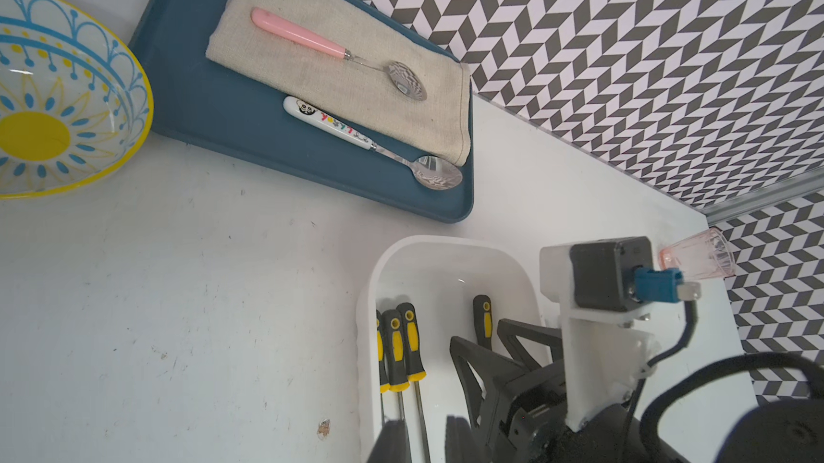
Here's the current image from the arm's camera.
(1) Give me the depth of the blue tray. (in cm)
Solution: About 27.8 cm
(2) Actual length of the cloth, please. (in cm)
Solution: About 28.4 cm
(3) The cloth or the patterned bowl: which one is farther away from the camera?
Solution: The cloth
